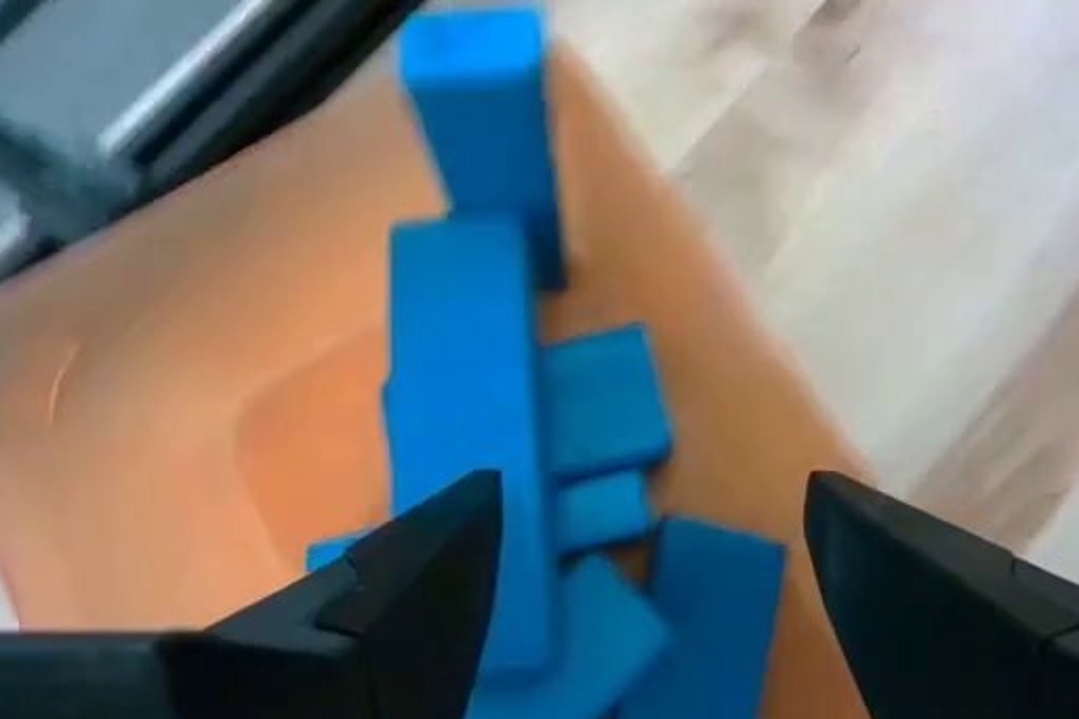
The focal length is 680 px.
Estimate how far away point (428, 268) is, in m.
0.15
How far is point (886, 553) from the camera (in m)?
0.08
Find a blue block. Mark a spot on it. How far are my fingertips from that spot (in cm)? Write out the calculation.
Where the fingertips would meet: pixel (660, 504), depth ≈ 11.0 cm
Blue block: pixel (472, 51), depth ≈ 12.2 cm
Forward = object depth − fingertip depth = 12.2 − 11.0 = 1.2 cm
Right of the fingertips ≈ -3.3 cm
Down from the fingertips ≈ -7.9 cm
Distance = √(forward² + right² + down²) = √(1.2² + (-3.3)² + (-7.9)²) = 8.6 cm
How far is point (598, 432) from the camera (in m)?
0.15
